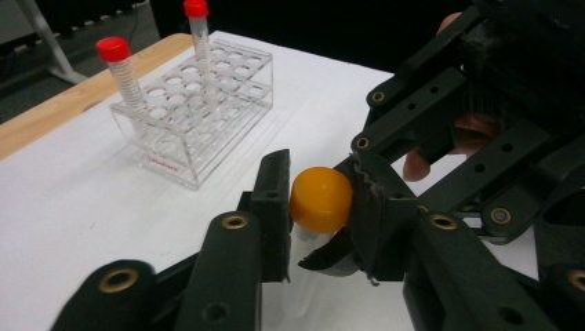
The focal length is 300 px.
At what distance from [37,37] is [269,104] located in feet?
6.799

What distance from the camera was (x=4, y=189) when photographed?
0.283 meters

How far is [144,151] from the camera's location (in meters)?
0.320

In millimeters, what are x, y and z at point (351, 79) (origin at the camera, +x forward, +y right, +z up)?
(436, 85, 126)

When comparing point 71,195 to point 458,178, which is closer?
point 458,178

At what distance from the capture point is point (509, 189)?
91 mm

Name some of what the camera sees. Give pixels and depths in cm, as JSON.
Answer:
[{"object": "orange cap", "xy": [320, 200], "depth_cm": 9.6}]

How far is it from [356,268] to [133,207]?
0.231 meters

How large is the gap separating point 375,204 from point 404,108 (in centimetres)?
6.3

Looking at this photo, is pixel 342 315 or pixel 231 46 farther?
pixel 231 46

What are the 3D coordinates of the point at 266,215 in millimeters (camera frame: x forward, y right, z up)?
(75, -6, -12)

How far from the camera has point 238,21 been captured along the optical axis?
1218mm

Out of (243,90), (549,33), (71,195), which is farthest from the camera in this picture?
(243,90)

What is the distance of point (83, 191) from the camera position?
0.285 m

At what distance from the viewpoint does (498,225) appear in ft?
0.290

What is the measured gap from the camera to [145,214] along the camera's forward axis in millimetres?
269

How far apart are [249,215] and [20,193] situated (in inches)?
12.73

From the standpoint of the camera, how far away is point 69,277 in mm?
228
